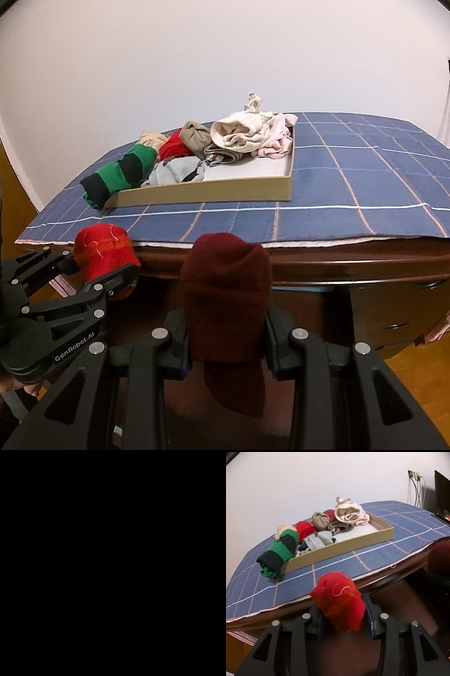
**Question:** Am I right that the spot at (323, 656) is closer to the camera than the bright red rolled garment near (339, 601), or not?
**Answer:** no

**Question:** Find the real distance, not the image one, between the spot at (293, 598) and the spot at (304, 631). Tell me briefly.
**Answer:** Straight line: 11.4 centimeters.

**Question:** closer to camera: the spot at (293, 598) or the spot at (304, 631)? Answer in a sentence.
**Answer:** The spot at (304, 631) sits closer.

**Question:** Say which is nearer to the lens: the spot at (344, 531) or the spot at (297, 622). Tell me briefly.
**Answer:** The spot at (297, 622), I think.

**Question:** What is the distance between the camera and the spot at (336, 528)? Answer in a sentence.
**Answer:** Its depth is about 28.6 centimeters.

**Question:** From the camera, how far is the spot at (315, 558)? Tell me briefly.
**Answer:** Roughly 21.4 centimeters from the viewpoint.

